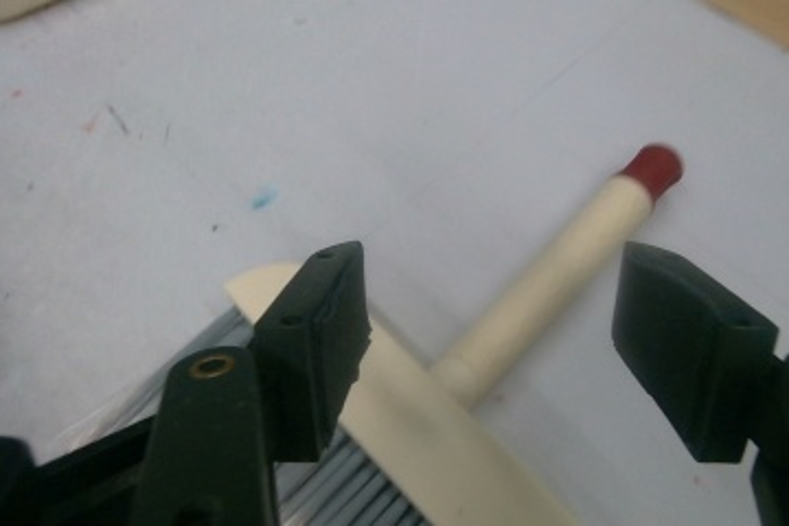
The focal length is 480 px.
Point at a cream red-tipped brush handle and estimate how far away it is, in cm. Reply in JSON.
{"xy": [549, 283], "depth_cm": 17.8}
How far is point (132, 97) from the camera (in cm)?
23.0
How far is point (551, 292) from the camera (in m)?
0.18
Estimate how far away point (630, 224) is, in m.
0.19
